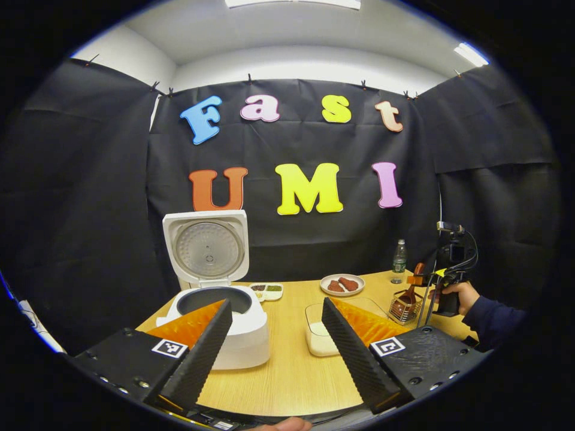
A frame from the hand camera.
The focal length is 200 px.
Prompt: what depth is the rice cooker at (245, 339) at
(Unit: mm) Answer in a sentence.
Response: Looking through the camera, the rice cooker at (245, 339) is about 259 millimetres away.

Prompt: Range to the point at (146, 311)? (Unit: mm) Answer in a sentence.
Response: The range from the camera to the point at (146, 311) is 656 millimetres.

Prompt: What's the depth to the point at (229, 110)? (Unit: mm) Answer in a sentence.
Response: The point at (229, 110) has a depth from the camera of 876 millimetres.

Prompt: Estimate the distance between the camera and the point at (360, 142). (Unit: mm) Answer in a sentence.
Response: From the viewpoint of this photo, the point at (360, 142) is 955 millimetres away.

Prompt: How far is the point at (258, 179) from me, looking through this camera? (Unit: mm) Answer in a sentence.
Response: The point at (258, 179) is at a depth of 932 millimetres.

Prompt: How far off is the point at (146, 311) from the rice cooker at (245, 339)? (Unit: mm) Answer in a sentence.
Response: The 3D distance between the rice cooker at (245, 339) and the point at (146, 311) comes to 830 millimetres.

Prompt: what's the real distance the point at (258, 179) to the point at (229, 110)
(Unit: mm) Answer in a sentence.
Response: The Euclidean distance from the point at (258, 179) to the point at (229, 110) measures 498 millimetres.

